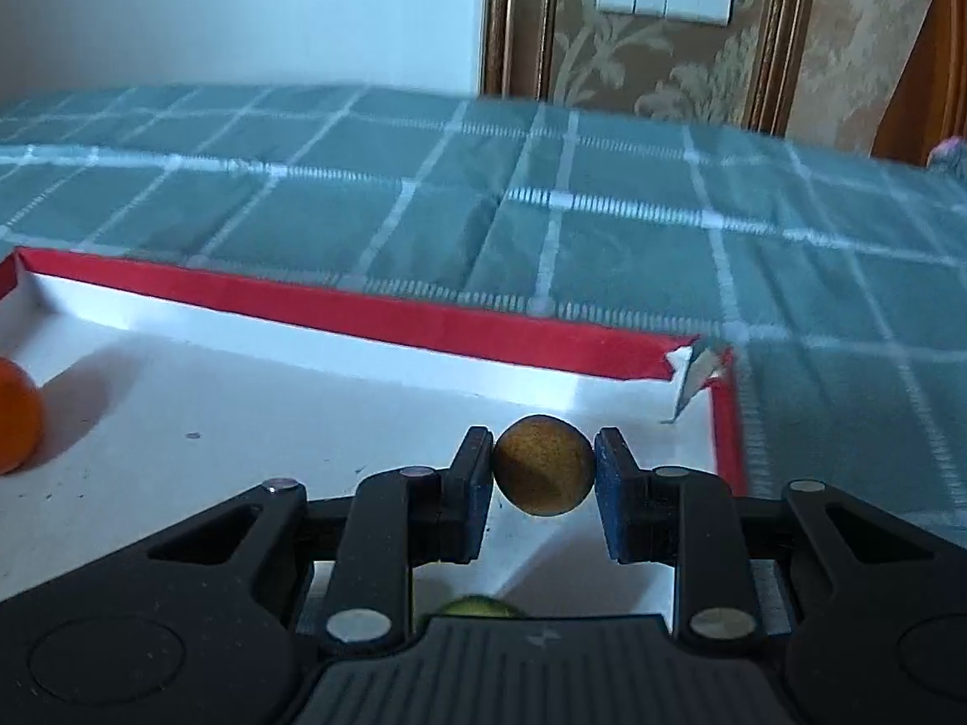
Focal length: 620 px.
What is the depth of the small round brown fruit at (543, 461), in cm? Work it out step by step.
Real span ~ 2.2 cm
Opposite edges: (543, 415), (543, 517)
Span in pixels = 517 - 415 = 102 px
Depth = focal length * real span / span in pixels = 620 * 2.2 / 102 = 13.4 cm
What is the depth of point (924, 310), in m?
0.301
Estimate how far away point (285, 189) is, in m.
0.350
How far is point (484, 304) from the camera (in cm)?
27.6
